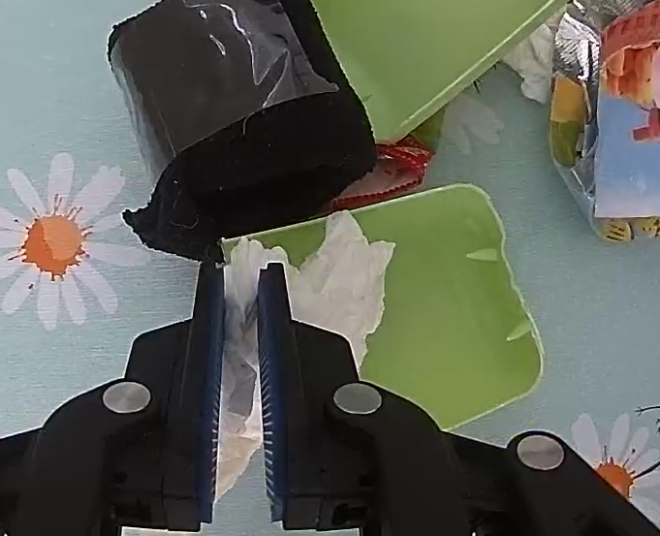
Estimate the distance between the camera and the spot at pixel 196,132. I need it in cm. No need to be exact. approx. 15 cm
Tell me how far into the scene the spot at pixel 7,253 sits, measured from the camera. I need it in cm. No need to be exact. approx. 20 cm
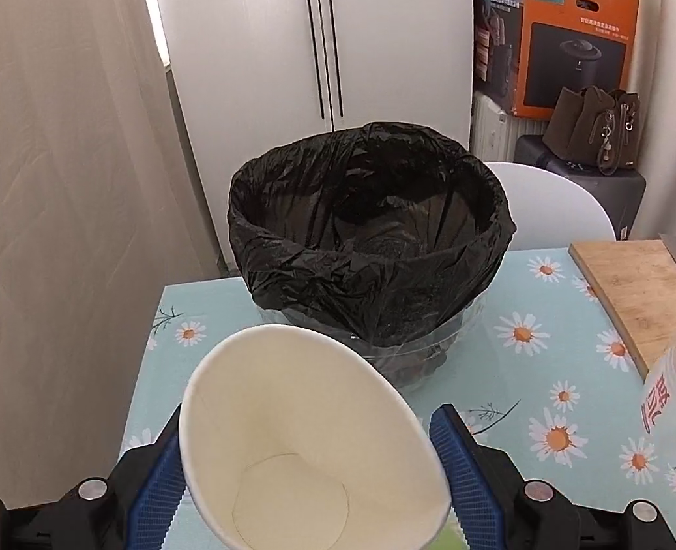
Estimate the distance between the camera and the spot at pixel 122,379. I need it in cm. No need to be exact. approx. 72 cm
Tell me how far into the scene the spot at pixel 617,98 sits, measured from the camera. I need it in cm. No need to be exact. approx. 85 cm
